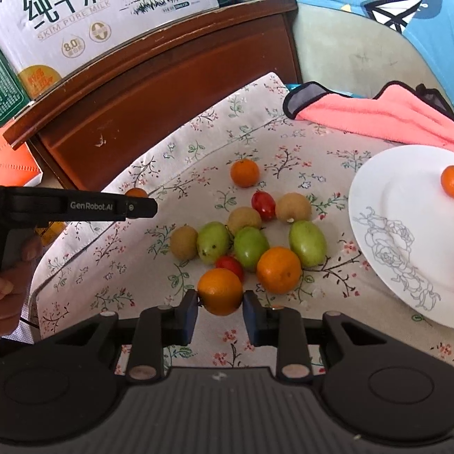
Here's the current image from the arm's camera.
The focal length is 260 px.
(1) Moving the floral cloth located at x=122, y=267 so it sits at the orange located at x=279, y=267: farther from the camera, or closer to the camera?
A: farther
B: closer
Solution: B
(2) With the camera as the reference point, is the white plate located at x=417, y=235 farther or closer than the floral cloth located at x=122, y=267?
A: closer
B: farther
Solution: A
(3) Toward the green fruit located at x=308, y=243: must the floral cloth located at x=122, y=267 shift left or right in the frame?
A: right
B: left
Solution: A
(4) The orange located at x=279, y=267 doesn't move. Which way, right or left, does the white plate located at x=417, y=235 need to travel in the image to reach it?
A: left
B: right
Solution: A
(5) if the fingers only open to 0.5 inches, is the orange located at x=279, y=267 narrow enough for them?
A: No
B: Yes
Solution: A
